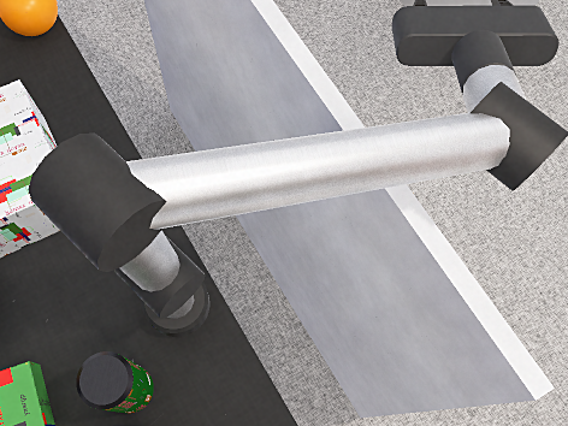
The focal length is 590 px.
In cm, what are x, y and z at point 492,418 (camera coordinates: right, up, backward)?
(44.8, -44.2, -127.9)

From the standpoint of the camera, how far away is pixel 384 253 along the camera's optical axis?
651 mm

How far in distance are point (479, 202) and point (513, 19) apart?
924mm

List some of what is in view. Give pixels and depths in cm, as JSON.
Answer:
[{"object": "can", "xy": [113, 383], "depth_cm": 52.7}]

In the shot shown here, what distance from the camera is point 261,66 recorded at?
708 mm

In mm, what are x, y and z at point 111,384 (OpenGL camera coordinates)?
(-159, -158, -526)

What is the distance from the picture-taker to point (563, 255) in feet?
4.657

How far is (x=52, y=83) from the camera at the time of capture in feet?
2.574

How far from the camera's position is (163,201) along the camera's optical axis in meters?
0.346

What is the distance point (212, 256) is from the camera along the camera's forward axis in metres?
1.366

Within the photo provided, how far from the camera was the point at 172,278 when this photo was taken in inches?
20.16

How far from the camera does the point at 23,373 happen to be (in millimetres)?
615
